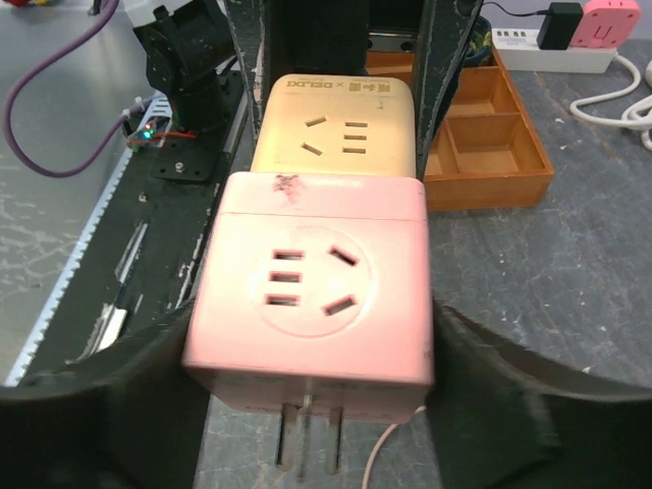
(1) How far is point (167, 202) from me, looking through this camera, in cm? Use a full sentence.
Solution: From where the picture was taken, point (167, 202) is about 47.1 centimetres away.
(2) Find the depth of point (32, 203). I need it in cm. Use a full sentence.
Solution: The range from the camera to point (32, 203) is 47.6 centimetres.
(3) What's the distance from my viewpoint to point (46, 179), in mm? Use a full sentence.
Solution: Measured from the camera, point (46, 179) is 495 millimetres away.
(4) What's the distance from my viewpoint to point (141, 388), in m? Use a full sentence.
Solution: Along the camera's viewing axis, point (141, 388) is 0.080 metres out.
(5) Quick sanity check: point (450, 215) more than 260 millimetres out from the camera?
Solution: yes
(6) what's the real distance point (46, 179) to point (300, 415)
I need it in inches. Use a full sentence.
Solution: The distance separating point (46, 179) and point (300, 415) is roughly 19.7 inches.
